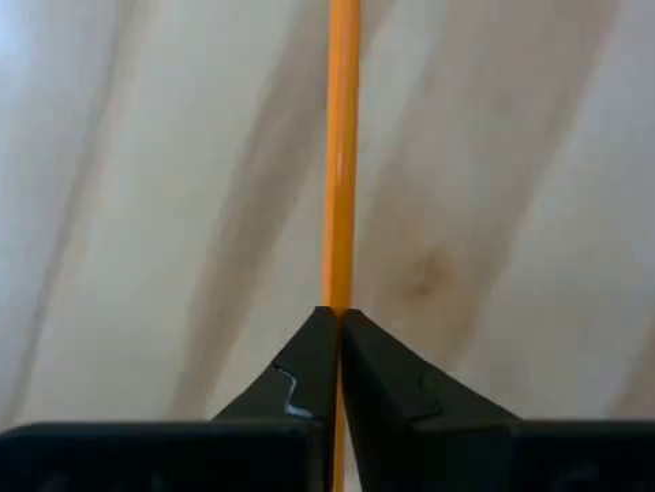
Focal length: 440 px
Query: camera to the spot at pixel (467, 213) distance pls
(in cm)
Result: around 13.6cm
Query: The spot at pixel (0, 140) from the spot at pixel (467, 213), distance in cm?
Result: around 16.4cm
Query: How far from the spot at pixel (255, 53) is the spot at pixel (138, 43) in cm?
Result: around 4.1cm
Query: What's the depth to the spot at pixel (195, 92) in cm?
Result: around 14.2cm
Query: Find the depth of the spot at pixel (12, 197). (in cm)
Result: around 15.3cm
